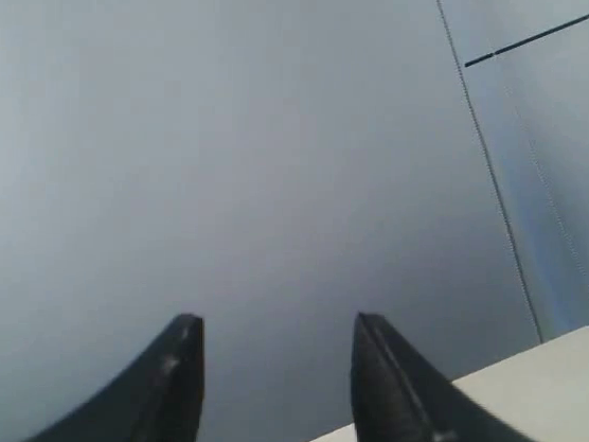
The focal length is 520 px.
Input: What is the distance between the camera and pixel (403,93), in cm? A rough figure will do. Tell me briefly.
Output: In camera coordinates, pixel (403,93) has a depth of 76 centimeters.
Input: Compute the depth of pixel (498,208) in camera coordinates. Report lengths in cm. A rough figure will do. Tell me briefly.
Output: Seen from the camera, pixel (498,208) lies at a depth of 79 centimeters.
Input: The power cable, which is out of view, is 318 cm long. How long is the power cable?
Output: 318 cm
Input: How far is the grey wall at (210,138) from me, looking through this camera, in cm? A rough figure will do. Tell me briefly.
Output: From where the picture was taken, the grey wall at (210,138) is about 73 centimeters away.
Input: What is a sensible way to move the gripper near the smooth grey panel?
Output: Approach slowly and avoid scraping the fingers against its surface.
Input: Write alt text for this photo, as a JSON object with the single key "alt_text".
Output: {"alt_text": "Two blurry dark gripper fingers in front of a smooth grey panel, with a pale surface at the lower right."}
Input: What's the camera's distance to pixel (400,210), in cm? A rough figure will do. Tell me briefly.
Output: In camera coordinates, pixel (400,210) has a depth of 78 centimeters.
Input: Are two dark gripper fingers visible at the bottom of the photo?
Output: Yes, two are visible.
